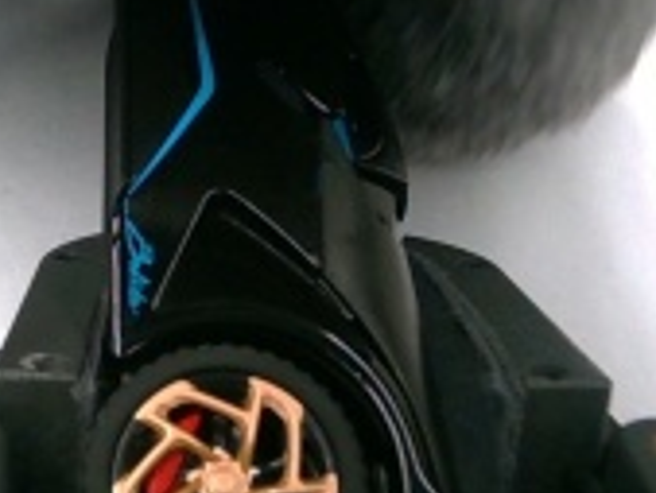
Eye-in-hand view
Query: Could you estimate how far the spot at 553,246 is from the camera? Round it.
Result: Around 16 centimeters.
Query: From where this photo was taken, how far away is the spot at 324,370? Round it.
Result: Around 7 centimeters.
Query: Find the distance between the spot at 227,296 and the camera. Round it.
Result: Around 7 centimeters.
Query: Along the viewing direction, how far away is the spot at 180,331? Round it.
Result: Around 7 centimeters.
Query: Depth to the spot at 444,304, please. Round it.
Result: Around 9 centimeters.
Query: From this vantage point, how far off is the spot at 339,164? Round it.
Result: Around 9 centimeters.
